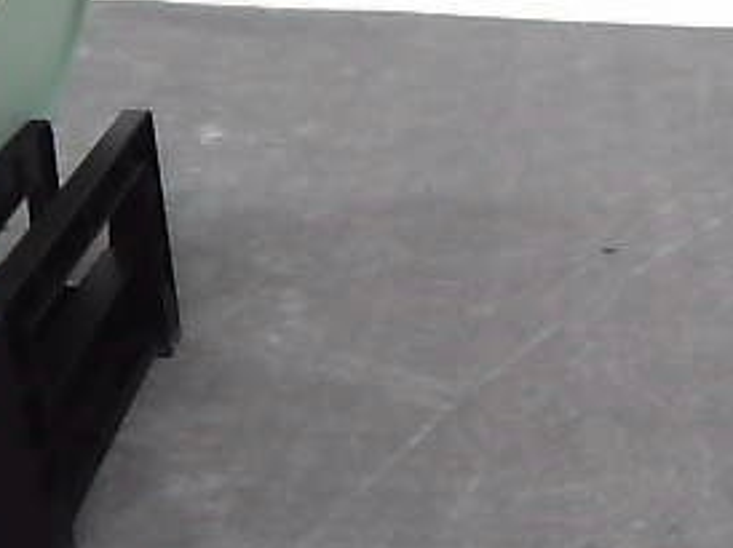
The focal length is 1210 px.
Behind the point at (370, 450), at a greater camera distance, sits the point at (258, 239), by 4.7 inches.
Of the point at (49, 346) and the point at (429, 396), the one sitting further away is the point at (429, 396).
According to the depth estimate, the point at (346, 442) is 13.9 inches from the camera.
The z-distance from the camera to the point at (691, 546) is 12.1 inches.
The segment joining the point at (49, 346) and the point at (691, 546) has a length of 6.8 inches.
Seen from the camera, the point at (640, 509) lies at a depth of 12.7 inches.
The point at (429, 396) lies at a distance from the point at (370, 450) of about 1.2 inches.
